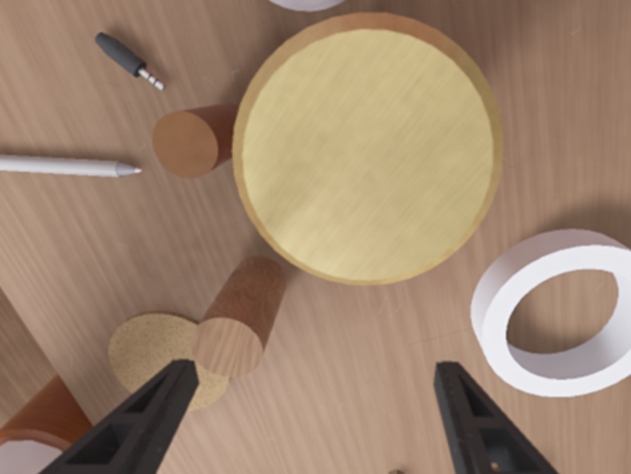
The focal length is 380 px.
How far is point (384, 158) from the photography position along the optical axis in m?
0.100

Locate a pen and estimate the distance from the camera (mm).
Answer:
[27, 164], 223 mm

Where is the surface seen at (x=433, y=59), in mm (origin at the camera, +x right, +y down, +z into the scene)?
(28, -42, 90)

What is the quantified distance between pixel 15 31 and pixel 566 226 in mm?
310

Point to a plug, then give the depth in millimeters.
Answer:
[126, 58], 195 millimeters

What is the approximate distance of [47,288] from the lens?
0.868 feet

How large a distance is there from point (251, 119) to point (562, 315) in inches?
9.10

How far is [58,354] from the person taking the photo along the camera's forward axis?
0.938 feet

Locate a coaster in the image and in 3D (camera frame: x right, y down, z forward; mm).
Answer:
[155,348], at (-109, 77, 270)

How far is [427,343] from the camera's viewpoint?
0.820ft

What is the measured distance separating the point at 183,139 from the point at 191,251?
100 mm

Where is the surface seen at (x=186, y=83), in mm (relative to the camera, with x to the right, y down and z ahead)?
(-66, -79, 205)

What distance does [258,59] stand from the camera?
19.7cm

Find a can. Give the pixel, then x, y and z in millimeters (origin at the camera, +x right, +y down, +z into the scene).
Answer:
(368,149), at (14, -23, 99)

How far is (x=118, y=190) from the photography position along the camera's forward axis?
0.232 metres

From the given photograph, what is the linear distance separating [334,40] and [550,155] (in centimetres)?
16.1

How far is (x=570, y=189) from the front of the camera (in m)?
0.202

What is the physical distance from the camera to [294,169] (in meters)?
0.103

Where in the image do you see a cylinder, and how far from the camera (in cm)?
[195,139], 15.7 cm
